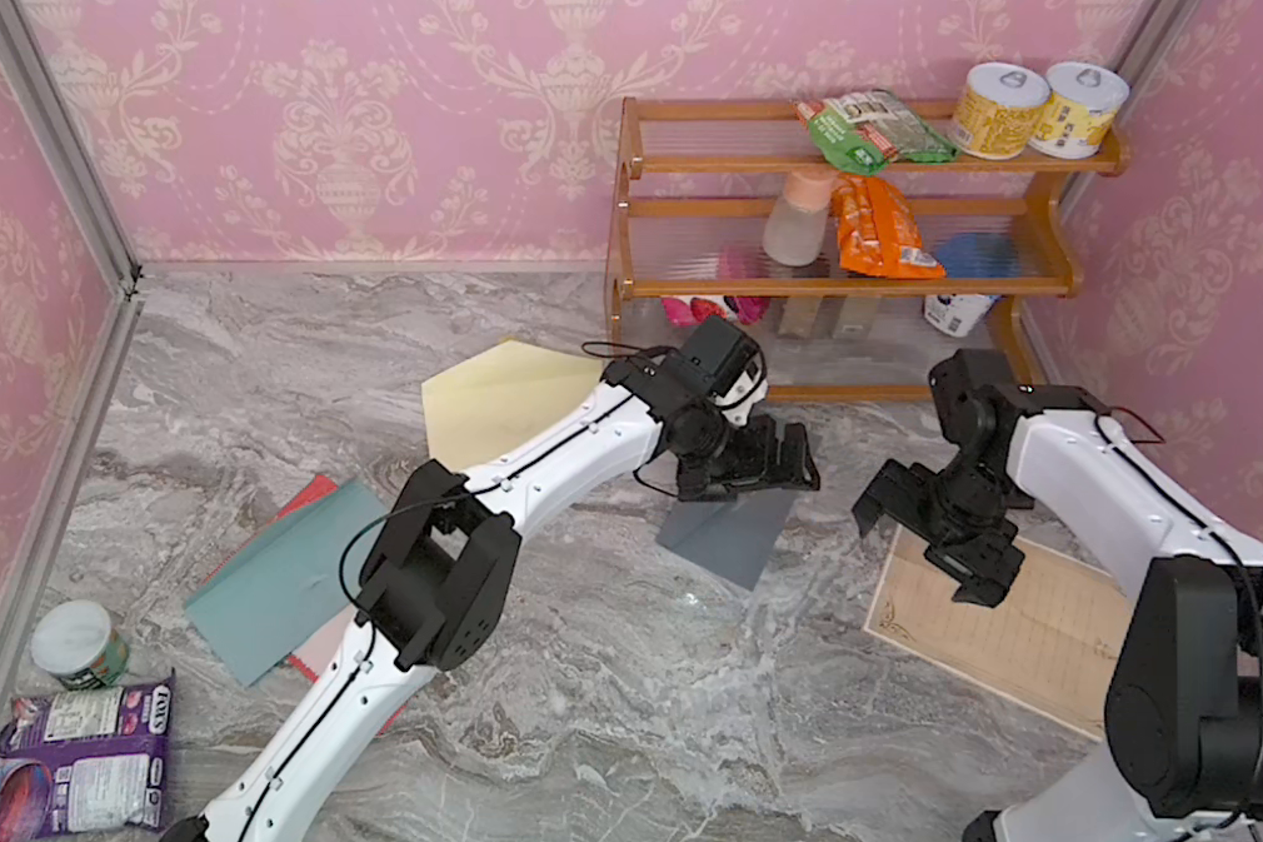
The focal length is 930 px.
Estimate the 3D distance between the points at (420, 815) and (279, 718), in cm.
15.9
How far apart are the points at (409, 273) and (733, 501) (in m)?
0.52
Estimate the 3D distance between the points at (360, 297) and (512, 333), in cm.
20.6
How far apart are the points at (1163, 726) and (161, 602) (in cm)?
83.5
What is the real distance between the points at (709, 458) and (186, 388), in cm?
62.8
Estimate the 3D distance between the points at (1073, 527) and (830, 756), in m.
0.36
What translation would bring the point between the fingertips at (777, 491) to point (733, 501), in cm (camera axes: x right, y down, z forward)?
-4.0, 1.4, 2.2
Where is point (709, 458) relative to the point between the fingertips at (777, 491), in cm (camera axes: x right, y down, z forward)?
-8.9, -4.4, -9.6
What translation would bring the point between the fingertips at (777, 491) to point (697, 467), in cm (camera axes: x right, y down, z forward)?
-10.0, -3.5, -9.0
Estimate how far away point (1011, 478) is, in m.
0.66
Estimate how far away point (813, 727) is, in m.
0.86
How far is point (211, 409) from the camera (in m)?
1.09
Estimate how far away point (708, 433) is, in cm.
85.1
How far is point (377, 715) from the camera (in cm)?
66.0
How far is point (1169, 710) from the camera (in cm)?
46.3
